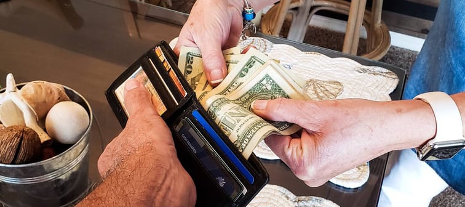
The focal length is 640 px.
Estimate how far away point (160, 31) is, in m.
0.859
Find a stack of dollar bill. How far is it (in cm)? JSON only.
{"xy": [242, 93], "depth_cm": 64.4}
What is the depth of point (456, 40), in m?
0.698
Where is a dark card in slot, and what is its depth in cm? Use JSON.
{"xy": [210, 159], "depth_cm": 55.8}
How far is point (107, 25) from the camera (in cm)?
86.5
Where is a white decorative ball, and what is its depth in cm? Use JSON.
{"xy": [66, 122], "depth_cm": 61.5}
